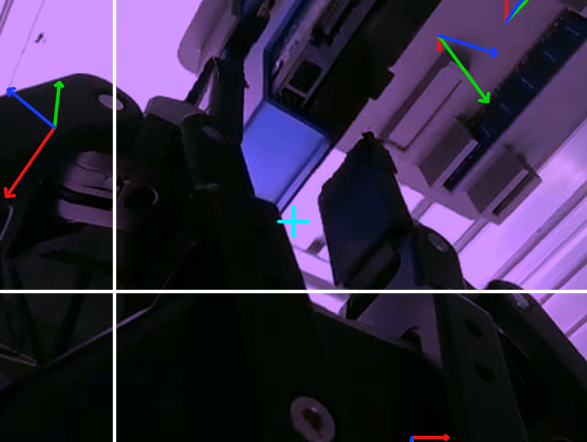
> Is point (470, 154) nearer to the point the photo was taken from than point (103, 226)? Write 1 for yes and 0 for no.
0
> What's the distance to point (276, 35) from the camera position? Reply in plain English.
Approximately 17.4 cm.
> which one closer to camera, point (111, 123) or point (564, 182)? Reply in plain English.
That would be point (111, 123).
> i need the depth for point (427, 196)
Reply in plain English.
It's 35.5 cm away.
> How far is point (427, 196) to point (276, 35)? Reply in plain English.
I'd say 20.4 cm.
